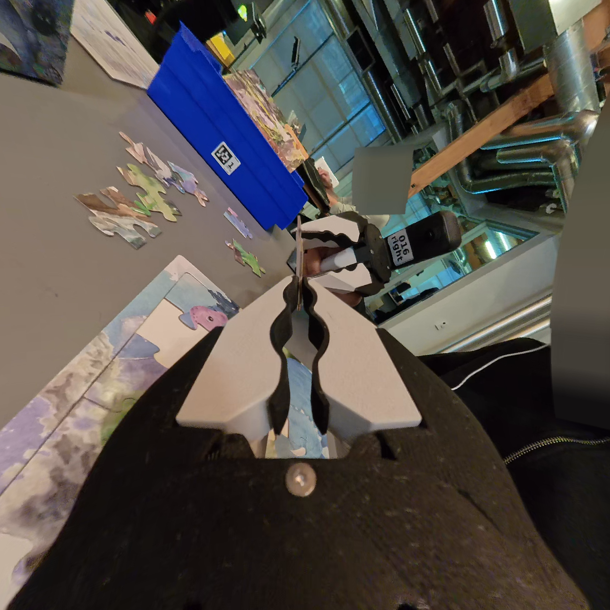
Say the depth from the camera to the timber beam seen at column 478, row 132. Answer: 241.5 cm
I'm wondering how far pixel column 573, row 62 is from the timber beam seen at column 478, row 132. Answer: 65.9 cm
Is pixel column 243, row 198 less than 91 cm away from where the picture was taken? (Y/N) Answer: Y
